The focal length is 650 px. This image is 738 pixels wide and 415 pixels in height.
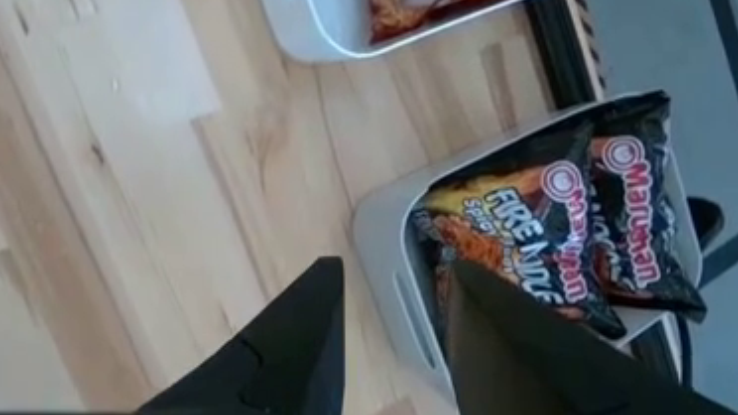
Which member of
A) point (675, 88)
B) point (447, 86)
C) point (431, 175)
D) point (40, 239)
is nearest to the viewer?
point (40, 239)

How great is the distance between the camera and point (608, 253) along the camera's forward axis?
400mm

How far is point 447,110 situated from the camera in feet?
1.41

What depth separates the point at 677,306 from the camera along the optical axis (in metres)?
0.40

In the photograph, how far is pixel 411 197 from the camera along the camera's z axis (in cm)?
34.4

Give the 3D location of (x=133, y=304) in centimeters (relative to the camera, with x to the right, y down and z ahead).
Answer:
(-13.0, 5.4, 35.2)

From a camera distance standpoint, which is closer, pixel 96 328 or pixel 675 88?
pixel 96 328

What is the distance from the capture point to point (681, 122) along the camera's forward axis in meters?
1.57

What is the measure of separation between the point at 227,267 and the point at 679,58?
150.6cm

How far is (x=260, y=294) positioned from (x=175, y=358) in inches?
2.35

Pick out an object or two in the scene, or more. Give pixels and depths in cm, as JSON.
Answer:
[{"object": "grey bin", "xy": [389, 241], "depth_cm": 35.2}]

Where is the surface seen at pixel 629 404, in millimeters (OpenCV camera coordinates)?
(24, 18, 63)

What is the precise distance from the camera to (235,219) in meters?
0.37

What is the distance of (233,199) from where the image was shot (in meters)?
0.37

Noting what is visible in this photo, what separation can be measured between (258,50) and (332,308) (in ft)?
1.03

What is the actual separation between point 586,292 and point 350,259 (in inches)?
5.58

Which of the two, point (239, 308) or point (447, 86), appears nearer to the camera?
point (239, 308)

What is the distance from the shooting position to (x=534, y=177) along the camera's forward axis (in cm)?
37.0
